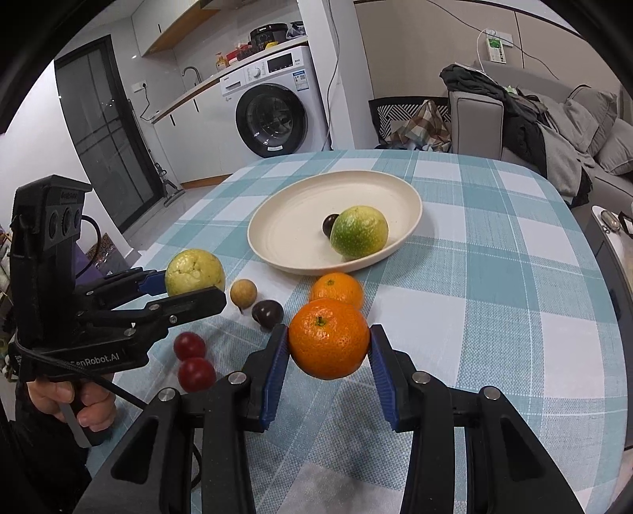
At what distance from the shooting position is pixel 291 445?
0.442ft

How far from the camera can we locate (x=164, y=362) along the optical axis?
0.20 m

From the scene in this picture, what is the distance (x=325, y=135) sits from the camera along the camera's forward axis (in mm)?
1238

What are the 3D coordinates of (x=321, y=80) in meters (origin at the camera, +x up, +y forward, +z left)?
(1.057, 1.026, 0.028)

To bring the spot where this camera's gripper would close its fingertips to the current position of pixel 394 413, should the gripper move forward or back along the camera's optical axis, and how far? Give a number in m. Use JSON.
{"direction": "back", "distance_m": 0.063}

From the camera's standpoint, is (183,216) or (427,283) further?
(183,216)

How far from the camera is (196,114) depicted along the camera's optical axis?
1443 millimetres

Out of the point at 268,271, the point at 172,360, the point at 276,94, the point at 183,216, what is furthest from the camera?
the point at 276,94

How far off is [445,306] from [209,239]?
0.33 metres

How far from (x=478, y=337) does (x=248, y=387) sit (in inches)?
6.67

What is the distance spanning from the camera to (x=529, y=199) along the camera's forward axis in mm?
261

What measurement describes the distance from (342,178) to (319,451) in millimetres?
344

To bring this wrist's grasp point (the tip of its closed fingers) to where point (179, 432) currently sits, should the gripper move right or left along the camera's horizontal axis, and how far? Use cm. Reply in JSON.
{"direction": "left", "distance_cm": 4.7}

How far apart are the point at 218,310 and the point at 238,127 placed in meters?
1.58

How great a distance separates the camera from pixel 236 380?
7.4cm

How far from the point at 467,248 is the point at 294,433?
0.23 metres

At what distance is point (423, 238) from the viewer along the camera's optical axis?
24.8cm

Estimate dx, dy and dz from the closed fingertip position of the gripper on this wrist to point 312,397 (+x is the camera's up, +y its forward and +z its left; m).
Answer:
(-0.053, 0.029, 0.011)

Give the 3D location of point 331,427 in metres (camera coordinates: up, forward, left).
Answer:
(-0.104, 0.140, -0.003)

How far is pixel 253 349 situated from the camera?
0.20 metres

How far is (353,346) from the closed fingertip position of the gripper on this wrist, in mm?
27

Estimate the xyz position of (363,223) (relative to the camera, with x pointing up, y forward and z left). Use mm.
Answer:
(45, 216, -33)

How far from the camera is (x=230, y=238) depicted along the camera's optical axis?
33.1 centimetres

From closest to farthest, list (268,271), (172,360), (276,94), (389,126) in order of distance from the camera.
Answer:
(172,360), (268,271), (276,94), (389,126)

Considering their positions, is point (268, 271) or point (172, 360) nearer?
point (172, 360)

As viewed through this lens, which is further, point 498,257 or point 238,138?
point 238,138

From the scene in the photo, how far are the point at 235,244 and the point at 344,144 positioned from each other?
1.23 metres
